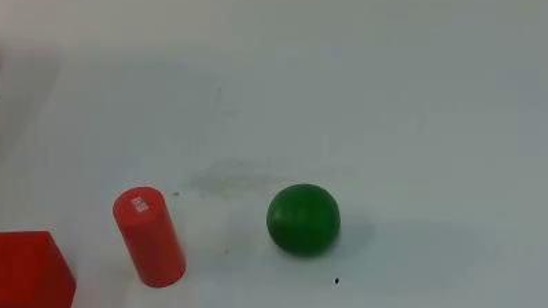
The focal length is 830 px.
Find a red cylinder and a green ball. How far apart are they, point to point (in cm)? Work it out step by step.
Red cylinder: pixel (142, 216), depth ≈ 46.5 cm
Green ball: pixel (304, 212), depth ≈ 49.4 cm
Offset across the image ≈ 8.9 cm
Depth offset = 49.4 - 46.5 = 2.9 cm
Distance = √(offset across the image² + depth offset²) = √(8.9² + 2.9²) = 9.4 cm
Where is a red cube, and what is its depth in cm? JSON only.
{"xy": [7, 294], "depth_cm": 44.4}
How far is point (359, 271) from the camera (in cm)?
50.7
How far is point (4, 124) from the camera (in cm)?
61.2
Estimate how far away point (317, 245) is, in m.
0.50
